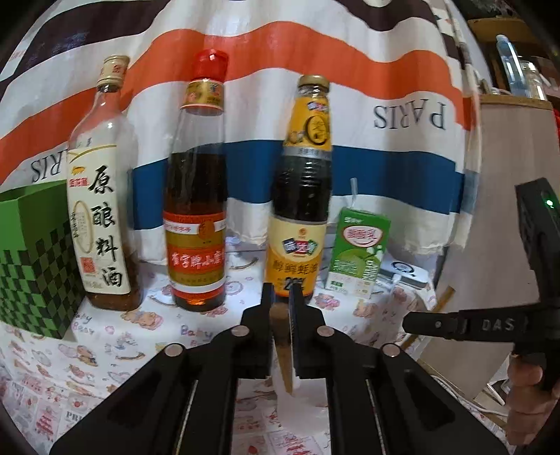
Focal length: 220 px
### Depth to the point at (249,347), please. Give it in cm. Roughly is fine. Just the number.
7

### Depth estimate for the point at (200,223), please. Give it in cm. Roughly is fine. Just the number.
17

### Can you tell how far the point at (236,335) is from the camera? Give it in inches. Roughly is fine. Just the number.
3

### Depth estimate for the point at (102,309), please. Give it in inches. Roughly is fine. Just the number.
6

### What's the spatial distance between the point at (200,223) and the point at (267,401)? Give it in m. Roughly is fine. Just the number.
0.25

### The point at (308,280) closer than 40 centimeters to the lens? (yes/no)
Yes.

